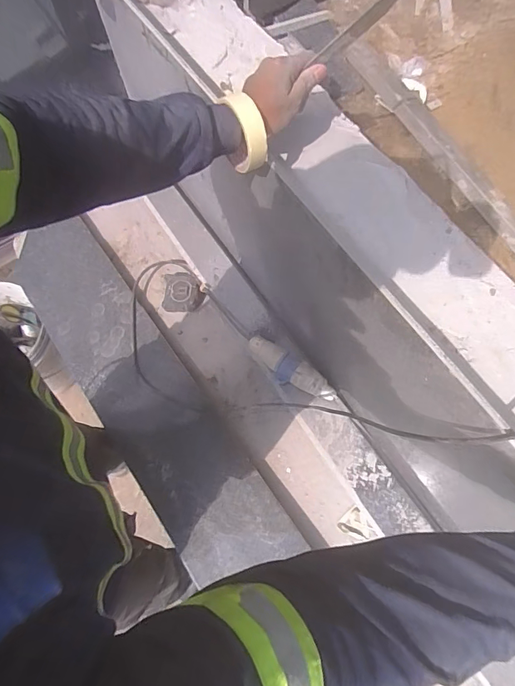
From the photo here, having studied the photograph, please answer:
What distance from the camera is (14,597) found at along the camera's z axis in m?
0.159

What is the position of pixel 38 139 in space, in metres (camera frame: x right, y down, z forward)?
(-0.207, -0.192, 0.389)

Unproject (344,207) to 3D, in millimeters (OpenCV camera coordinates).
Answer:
(115, -179, 545)

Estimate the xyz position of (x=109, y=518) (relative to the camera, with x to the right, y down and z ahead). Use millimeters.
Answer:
(-121, 143, 336)

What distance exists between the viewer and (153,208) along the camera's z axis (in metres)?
1.001

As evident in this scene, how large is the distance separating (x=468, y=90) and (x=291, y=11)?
35.7cm

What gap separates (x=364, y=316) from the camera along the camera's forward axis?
0.539 meters

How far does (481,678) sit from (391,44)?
3.851 feet

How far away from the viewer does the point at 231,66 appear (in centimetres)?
64.5

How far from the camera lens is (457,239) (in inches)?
20.88

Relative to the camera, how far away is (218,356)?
0.919 meters

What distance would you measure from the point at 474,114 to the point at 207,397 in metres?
0.749

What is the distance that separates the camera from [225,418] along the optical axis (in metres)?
0.852

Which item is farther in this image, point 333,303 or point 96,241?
point 96,241

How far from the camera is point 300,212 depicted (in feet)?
1.767

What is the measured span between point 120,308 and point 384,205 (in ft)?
2.093

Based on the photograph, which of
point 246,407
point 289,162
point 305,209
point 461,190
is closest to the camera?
point 305,209

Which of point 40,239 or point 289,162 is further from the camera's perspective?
point 40,239

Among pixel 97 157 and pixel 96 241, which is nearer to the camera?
pixel 97 157

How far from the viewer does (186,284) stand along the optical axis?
36.82 inches

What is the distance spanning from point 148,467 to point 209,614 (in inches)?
25.04

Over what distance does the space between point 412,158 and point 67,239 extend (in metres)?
0.802

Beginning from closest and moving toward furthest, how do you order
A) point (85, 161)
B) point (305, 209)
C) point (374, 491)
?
point (85, 161), point (305, 209), point (374, 491)
